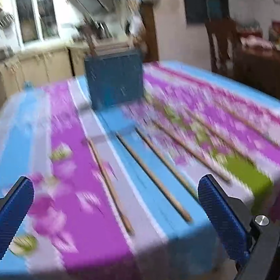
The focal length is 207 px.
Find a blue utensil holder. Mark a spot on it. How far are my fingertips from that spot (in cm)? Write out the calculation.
Where the fingertips would meet: at (114, 170), depth ≈ 13.1 cm
Blue utensil holder: at (114, 80), depth ≈ 49.7 cm
Ahead = object depth - fingertip depth = 49.7 - 13.1 = 36.6 cm
Right of the fingertips ≈ 0.1 cm
Down from the fingertips ≈ -12.4 cm
Distance = √(ahead² + right² + down²) = √(36.6² + 0.1² + (-12.4)²) = 38.6 cm
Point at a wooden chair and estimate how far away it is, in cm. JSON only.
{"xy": [219, 46], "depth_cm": 191.7}
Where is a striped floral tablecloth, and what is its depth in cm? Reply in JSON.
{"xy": [82, 223], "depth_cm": 22.7}
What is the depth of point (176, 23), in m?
1.708
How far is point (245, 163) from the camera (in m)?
0.272
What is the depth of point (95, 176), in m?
0.305
